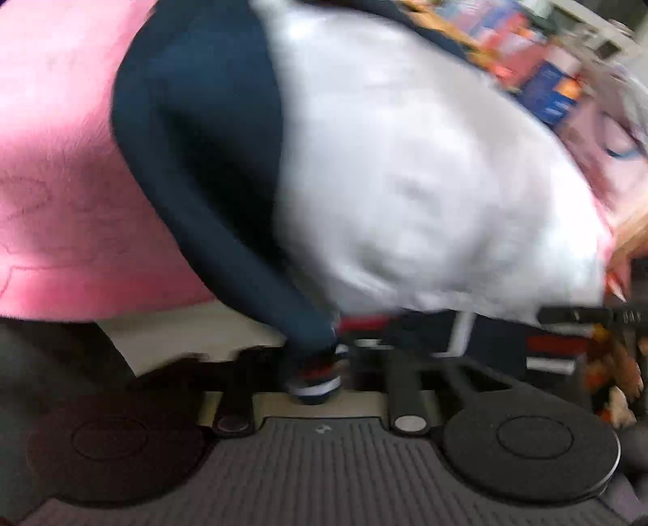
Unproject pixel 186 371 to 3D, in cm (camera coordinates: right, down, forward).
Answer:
(-4.0, 3.2, 7.8)

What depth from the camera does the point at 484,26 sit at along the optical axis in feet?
1.867

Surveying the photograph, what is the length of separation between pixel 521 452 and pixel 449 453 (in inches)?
0.65

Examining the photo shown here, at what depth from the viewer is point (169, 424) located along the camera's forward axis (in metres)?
0.055

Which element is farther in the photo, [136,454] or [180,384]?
[180,384]

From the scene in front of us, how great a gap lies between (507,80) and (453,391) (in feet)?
2.843

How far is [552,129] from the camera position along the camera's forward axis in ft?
1.848

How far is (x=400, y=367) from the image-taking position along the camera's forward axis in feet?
0.280

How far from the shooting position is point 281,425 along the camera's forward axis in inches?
2.43

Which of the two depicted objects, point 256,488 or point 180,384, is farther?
point 180,384

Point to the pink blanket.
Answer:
(61,182)

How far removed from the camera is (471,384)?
0.073 meters

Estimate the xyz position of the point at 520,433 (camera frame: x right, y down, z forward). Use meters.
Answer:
(0.044, 0.039, 0.049)

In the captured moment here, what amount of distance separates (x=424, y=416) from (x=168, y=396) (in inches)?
2.54

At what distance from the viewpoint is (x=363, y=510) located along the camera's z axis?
38 millimetres

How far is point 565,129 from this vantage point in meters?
0.538

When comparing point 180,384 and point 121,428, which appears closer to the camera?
point 121,428

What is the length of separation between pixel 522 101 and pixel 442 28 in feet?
0.921
